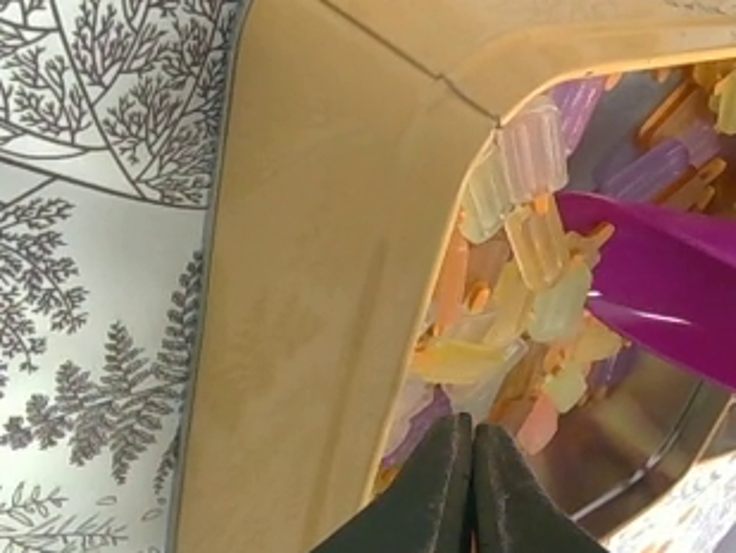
nearer of point (48, 342) and point (36, 148) ... point (36, 148)
point (415, 504) → point (198, 120) length (meters) ... 0.097
real distance point (36, 148) to point (27, 280) (meters) ... 0.026
point (415, 504) depth from viewpoint (meters) ... 0.102
est. distance point (48, 342) to point (46, 499) (meters) ... 0.044
which farther point (46, 499) vs point (198, 120) ... point (46, 499)
distance from camera to point (27, 280) (meters) ... 0.172
estimated depth of point (153, 70) (meters) ... 0.164
